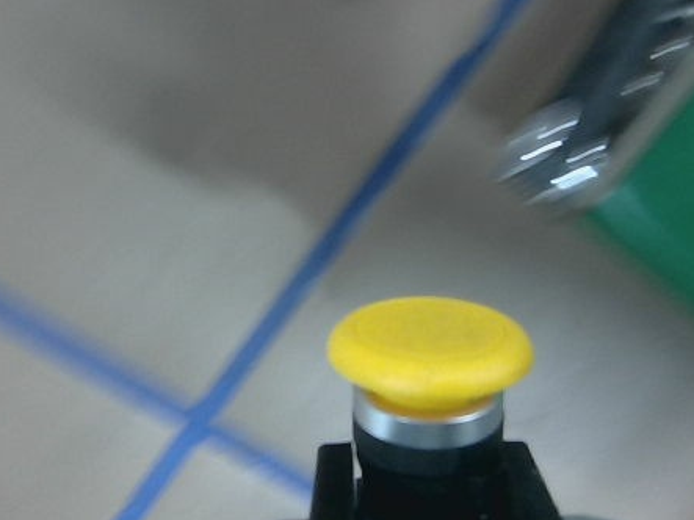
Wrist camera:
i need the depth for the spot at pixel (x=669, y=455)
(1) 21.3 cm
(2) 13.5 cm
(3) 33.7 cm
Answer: 3
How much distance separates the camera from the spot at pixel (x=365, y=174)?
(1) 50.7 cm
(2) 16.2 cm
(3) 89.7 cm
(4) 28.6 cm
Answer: 4
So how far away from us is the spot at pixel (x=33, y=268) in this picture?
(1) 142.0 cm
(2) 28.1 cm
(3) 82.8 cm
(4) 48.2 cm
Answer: 2
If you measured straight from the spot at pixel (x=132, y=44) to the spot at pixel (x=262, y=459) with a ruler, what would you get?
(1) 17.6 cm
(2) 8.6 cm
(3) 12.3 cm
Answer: 1
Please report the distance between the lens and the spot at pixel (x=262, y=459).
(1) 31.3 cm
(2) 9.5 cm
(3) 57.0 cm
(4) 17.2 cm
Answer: 1
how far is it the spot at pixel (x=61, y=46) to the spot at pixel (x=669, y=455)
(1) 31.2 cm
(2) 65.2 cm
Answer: 1
